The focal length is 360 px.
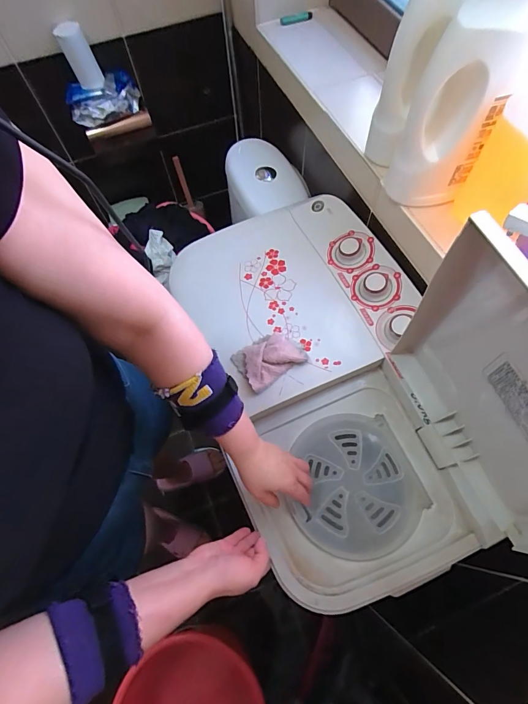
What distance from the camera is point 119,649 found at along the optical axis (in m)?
0.346

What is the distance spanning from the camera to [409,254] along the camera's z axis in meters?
0.670

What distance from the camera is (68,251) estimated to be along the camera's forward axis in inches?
10.81

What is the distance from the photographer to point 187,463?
1.332 m

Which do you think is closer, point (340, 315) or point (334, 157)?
point (340, 315)

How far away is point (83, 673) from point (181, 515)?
1039mm

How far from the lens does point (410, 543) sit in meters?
0.550

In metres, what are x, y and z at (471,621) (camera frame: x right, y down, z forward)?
(0.384, 0.500, 0.668)

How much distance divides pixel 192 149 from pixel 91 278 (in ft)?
4.226

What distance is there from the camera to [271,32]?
2.942ft

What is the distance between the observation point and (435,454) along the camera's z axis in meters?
0.553

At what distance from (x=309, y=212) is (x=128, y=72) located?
893 millimetres

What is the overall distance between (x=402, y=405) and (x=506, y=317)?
242mm

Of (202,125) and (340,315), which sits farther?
(202,125)

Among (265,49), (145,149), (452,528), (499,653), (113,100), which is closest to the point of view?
(452,528)

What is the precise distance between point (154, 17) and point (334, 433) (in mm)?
1308

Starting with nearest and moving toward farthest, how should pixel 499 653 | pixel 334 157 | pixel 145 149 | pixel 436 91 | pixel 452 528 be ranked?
pixel 436 91
pixel 452 528
pixel 499 653
pixel 334 157
pixel 145 149

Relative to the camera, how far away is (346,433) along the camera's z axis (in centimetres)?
62.2

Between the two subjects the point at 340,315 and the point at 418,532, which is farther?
the point at 340,315

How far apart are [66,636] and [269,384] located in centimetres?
39.6

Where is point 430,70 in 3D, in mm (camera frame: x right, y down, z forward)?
(223, -376, 481)

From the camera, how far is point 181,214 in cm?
110.1

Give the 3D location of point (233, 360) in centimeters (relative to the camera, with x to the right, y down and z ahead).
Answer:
(-5.5, 1.6, 64.4)
